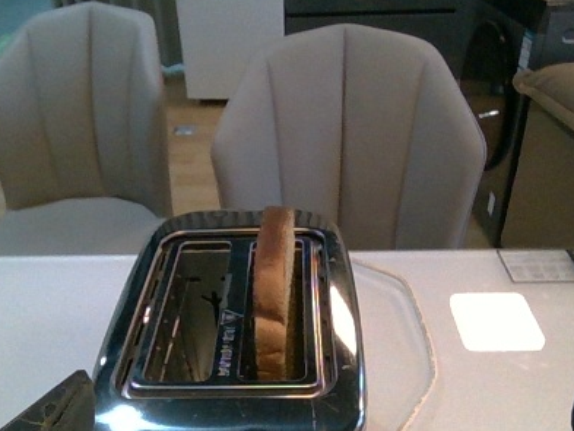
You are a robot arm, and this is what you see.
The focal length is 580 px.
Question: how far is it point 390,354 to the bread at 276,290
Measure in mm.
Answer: Close to 307 millimetres.

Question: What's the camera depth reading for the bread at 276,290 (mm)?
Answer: About 329 millimetres.

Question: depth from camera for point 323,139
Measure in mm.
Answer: Around 1122 millimetres.

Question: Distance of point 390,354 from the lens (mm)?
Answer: 595 millimetres, roughly.

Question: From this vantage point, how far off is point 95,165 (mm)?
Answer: The camera is 1503 millimetres from point 95,165.

